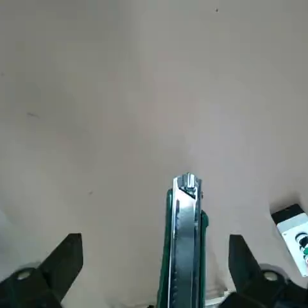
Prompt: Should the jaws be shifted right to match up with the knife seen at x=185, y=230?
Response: Yes

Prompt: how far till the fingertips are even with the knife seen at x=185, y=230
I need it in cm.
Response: 3.1 centimeters

